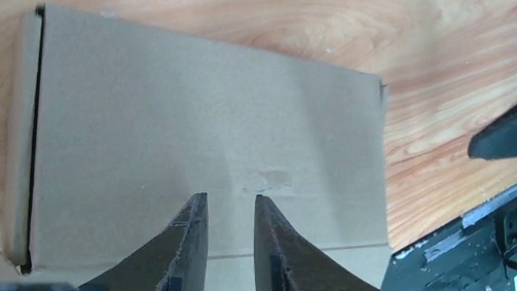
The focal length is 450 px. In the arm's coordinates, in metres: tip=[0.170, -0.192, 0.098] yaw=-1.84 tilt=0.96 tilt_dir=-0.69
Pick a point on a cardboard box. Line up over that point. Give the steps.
Cardboard box: pixel (160, 115)
Going straight down, the gripper lands at: (193, 191)
Error right in the image ≈ -0.012 m
Error up in the image ≈ 0.029 m
Image right, in the arm's axes = (cos(yaw), sin(yaw)) = (cos(-1.84), sin(-1.84)) = (-0.266, -0.964)
Image up, in the arm's axes = (-sin(yaw), cos(yaw)) = (0.964, -0.266)
Move = error right × image right + error up × image up = -0.012 × (-0.266, -0.964) + 0.029 × (0.964, -0.266) = (0.031, 0.004) m
Goal = tip + move = (0.170, -0.192) + (0.031, 0.004) = (0.201, -0.188) m
Distance to move = √(0.031² + 0.004²) = 0.031 m
Lined up before moving (within 0.02 m)? 0.031 ≥ 0.02, so no
